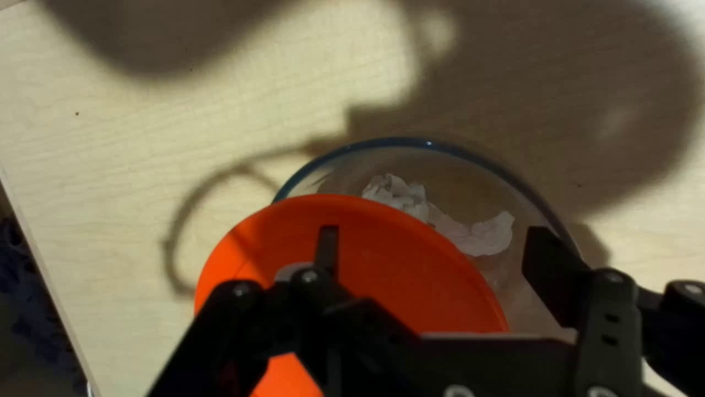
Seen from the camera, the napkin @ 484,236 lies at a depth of 230 mm.
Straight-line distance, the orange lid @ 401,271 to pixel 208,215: 185 mm.
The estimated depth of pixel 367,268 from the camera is 162 mm.
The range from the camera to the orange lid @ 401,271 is 158 mm.
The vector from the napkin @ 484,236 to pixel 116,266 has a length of 302 mm.
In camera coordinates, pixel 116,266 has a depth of 345 mm.
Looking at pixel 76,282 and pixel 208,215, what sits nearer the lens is pixel 208,215.
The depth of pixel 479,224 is 230 mm.
